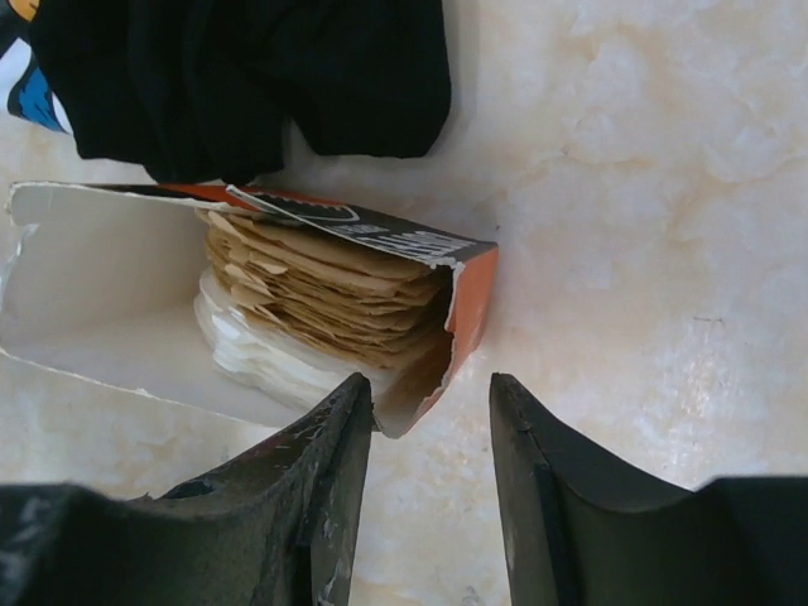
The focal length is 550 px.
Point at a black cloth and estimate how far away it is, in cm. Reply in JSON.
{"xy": [181, 76], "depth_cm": 21.7}
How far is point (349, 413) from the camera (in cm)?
11.1
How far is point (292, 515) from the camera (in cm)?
6.8
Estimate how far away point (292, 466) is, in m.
0.083
